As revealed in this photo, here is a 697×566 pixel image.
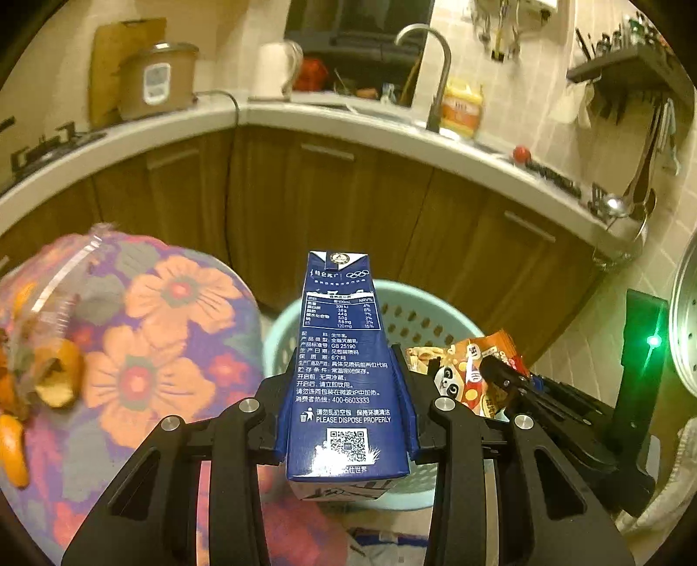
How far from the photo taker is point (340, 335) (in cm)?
11.3

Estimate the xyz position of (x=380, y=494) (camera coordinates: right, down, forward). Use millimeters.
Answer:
(13, 86, 87)

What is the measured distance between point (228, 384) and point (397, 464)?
0.127 m

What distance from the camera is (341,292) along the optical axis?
5.35 inches

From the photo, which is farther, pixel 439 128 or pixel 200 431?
pixel 439 128

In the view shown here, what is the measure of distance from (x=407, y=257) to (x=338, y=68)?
98.3 cm

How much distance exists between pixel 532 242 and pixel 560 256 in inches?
3.32

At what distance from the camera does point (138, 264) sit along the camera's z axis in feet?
0.700

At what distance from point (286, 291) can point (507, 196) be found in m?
0.741

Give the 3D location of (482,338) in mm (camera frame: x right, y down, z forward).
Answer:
(117, 44, 211)

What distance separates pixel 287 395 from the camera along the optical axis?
8.6 cm

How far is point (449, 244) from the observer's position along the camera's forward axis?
591 mm

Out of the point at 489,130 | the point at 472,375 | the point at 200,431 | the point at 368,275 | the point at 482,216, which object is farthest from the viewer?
the point at 489,130

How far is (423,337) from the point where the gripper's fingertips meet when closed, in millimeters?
260

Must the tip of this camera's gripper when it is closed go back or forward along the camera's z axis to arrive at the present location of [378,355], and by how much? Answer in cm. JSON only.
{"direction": "back", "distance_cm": 2.4}

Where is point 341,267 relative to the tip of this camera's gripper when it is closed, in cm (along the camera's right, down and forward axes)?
(-0.4, -4.7, 2.3)

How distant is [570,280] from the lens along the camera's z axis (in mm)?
487

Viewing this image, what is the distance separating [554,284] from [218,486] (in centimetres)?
71.5

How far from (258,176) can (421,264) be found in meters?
0.513

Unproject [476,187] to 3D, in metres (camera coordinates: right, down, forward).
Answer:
(0.268, -0.212, 0.487)

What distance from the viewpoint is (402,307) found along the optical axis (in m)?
0.356

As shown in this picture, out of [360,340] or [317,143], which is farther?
[317,143]

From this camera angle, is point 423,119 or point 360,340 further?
point 423,119

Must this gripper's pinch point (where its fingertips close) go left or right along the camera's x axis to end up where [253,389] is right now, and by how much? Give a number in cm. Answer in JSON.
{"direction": "left", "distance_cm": 6.3}

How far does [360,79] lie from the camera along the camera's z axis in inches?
36.23

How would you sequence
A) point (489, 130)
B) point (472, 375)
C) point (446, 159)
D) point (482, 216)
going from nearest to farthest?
point (472, 375), point (446, 159), point (482, 216), point (489, 130)

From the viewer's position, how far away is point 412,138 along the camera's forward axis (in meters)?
0.477
